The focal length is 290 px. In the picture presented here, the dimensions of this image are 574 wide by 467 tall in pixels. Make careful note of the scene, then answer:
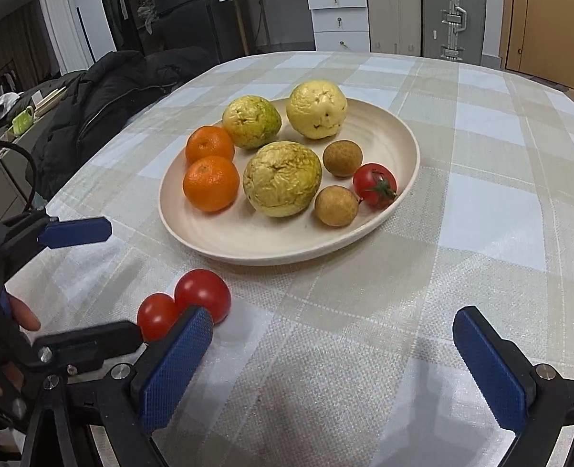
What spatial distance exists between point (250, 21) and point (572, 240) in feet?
11.344

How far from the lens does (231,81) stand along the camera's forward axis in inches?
17.96

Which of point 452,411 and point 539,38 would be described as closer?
point 452,411

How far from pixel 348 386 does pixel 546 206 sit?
206 mm

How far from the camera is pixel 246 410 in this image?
0.129m

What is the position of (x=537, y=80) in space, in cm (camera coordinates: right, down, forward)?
(253.8, -162.9, 187.7)

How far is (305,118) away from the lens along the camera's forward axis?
237 mm

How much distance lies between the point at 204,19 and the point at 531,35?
3.350m

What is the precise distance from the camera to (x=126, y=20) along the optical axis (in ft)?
7.564

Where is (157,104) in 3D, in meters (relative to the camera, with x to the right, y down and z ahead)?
(-0.250, -0.235, 0.471)

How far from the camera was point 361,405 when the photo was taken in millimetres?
119

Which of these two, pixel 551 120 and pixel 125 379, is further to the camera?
pixel 551 120

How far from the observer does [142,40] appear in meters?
2.554

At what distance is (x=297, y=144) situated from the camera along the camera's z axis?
19.0cm

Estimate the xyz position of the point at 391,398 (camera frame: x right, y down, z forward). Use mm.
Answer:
(47, 80, 118)

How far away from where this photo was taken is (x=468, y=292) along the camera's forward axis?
14.3 centimetres

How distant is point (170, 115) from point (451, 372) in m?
0.466

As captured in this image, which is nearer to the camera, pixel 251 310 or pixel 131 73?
pixel 251 310

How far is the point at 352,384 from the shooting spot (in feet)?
0.419

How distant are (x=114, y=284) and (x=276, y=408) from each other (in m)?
0.159

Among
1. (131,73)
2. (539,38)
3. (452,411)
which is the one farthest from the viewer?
(539,38)

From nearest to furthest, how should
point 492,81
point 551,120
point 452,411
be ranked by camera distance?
point 452,411 → point 551,120 → point 492,81

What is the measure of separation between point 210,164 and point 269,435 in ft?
0.591
